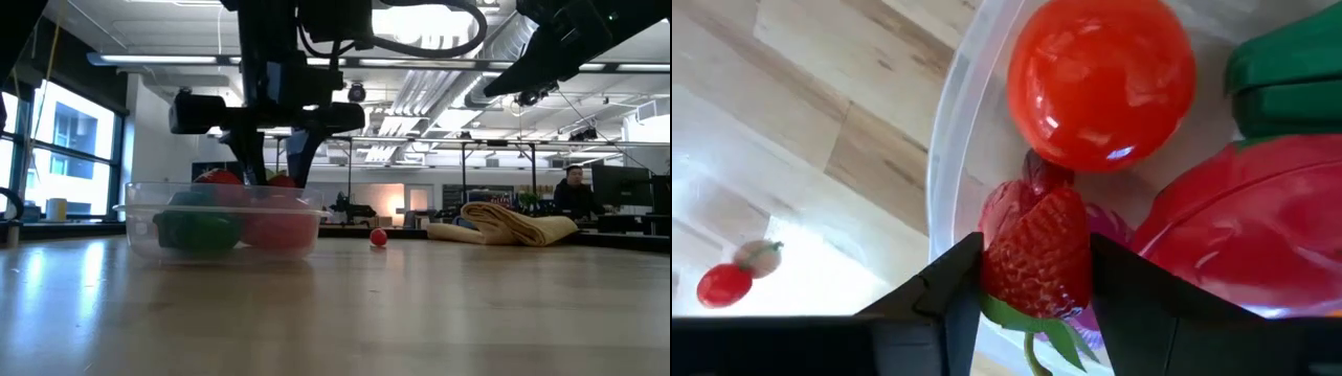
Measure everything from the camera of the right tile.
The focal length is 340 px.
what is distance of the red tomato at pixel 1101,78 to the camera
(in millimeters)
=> 86 mm
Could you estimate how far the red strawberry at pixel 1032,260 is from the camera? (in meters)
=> 0.085 m
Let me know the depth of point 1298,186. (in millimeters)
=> 82 mm
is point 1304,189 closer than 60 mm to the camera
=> no
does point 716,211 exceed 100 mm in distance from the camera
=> yes
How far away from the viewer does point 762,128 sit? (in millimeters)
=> 163 mm
